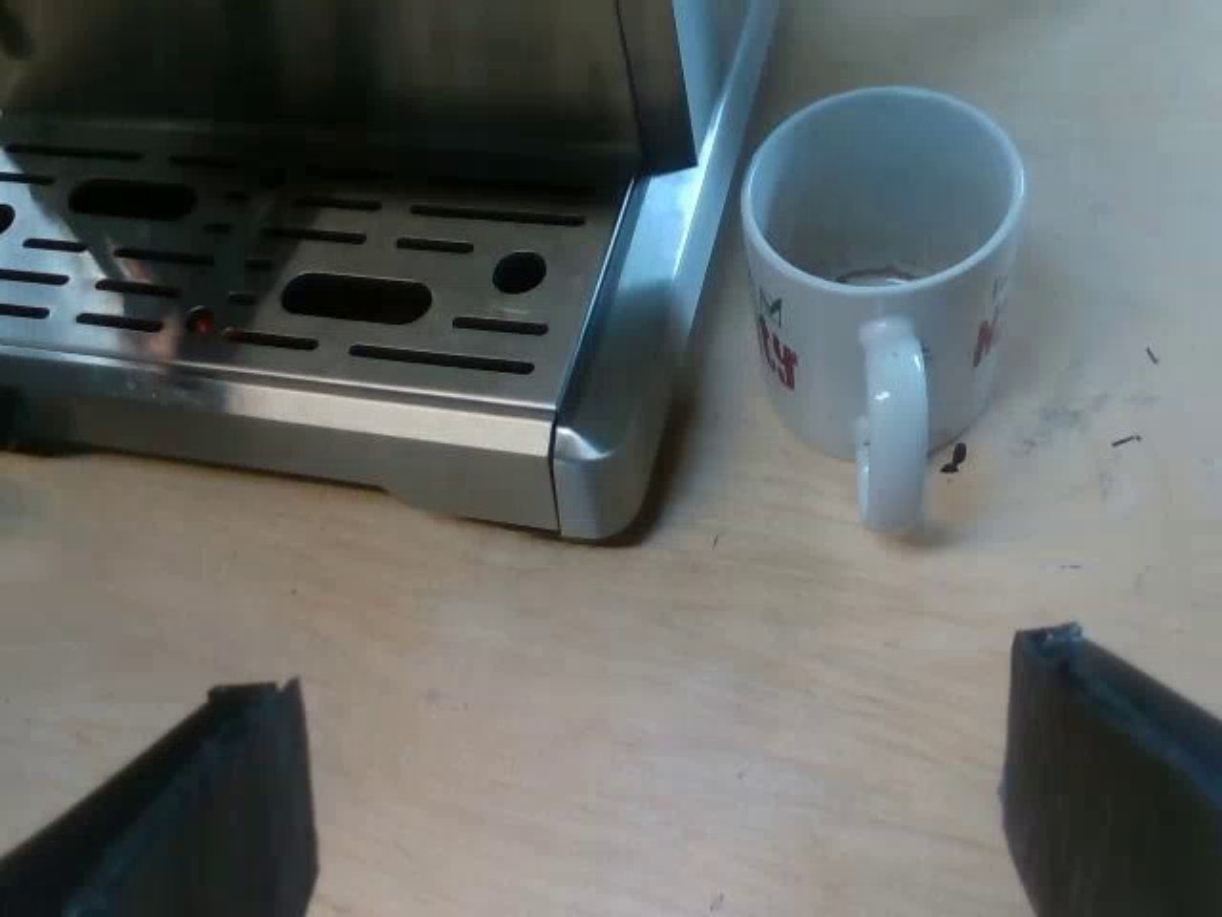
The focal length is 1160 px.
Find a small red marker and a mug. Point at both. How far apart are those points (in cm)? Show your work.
Small red marker: at (201, 329), depth ≈ 41.6 cm
Mug: at (884, 249), depth ≈ 41.6 cm
Offset across the image ≈ 24.4 cm
Depth offset = 41.6 − 41.6 = 0.0 cm
Straight-line distance = √(offset across the image² + depth offset²) = √(24.4² + 0.0²) = 24.4 cm
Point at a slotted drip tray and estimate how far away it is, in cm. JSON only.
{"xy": [344, 289], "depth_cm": 41.8}
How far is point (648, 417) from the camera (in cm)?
38.7
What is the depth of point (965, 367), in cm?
37.1
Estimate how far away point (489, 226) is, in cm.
41.5
